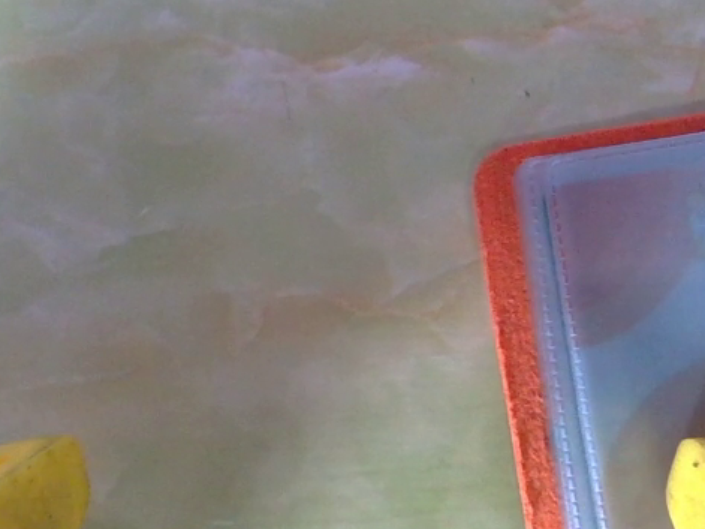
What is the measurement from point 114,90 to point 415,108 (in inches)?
2.18

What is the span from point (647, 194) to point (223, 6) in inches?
3.30

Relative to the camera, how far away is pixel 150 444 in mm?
107

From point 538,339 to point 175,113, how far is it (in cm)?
7.7

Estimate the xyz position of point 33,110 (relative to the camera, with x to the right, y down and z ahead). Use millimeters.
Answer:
(-59, -29, 109)

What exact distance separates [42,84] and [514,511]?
0.379 ft

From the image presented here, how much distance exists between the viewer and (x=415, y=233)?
106 millimetres

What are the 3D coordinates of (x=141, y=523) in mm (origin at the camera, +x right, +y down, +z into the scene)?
(-38, 46, 107)

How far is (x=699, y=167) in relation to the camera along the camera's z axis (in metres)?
0.10

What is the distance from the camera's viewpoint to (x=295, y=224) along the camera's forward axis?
10.7 cm

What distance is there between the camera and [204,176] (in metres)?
0.11

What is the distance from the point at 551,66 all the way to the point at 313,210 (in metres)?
0.05

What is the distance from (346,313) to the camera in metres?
0.11

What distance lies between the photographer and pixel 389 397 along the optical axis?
105 mm

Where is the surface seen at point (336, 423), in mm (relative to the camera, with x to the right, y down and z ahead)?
(-3, 28, 106)

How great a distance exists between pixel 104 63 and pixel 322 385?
0.234 ft

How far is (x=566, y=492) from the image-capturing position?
0.335 feet

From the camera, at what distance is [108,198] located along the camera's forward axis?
108 millimetres
